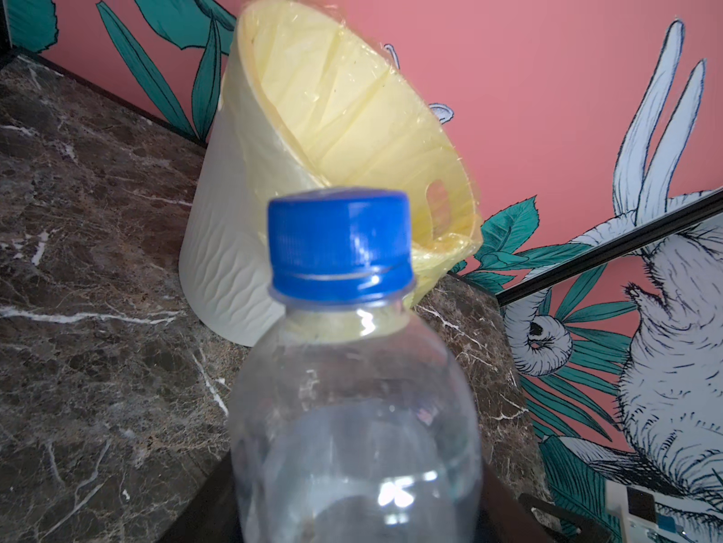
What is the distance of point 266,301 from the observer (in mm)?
298

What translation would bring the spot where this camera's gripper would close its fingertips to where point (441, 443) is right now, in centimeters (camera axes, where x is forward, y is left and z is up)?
(-2.7, -2.2, 1.3)

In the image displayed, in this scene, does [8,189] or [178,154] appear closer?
[8,189]

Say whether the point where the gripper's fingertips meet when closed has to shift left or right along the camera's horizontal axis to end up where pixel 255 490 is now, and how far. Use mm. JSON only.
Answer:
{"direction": "left", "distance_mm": 18}

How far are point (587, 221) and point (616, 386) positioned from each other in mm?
363

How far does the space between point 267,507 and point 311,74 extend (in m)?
0.387

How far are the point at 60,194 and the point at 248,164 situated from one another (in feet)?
1.097

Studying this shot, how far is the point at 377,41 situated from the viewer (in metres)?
0.435

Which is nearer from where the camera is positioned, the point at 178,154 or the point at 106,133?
the point at 106,133

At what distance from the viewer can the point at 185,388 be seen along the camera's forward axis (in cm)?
35.3

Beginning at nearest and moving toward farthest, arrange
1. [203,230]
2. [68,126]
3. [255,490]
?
[255,490], [203,230], [68,126]

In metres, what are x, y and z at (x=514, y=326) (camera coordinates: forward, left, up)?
(0.971, -0.471, -0.159)

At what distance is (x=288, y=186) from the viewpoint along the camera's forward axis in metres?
0.185

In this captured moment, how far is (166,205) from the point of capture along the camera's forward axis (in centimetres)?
42.7

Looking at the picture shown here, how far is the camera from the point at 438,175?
378 millimetres

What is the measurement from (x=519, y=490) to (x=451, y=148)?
653 millimetres

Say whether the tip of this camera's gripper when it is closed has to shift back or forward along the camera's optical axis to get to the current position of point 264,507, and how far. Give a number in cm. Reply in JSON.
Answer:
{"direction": "back", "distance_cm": 3.4}

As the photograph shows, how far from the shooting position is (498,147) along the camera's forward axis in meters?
0.589

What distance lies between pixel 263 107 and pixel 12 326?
0.330 metres

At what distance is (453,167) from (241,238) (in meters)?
0.255

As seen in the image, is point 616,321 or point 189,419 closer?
point 189,419

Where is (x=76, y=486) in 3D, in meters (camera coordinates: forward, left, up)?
(0.269, 0.257, -0.181)

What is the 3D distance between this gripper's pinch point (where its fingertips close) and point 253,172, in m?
0.156

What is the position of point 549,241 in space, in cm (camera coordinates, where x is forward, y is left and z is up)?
(81.2, -48.7, 7.4)

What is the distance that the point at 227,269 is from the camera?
287mm

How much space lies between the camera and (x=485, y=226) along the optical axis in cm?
76.3

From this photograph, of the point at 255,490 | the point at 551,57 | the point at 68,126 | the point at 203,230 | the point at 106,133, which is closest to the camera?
the point at 255,490
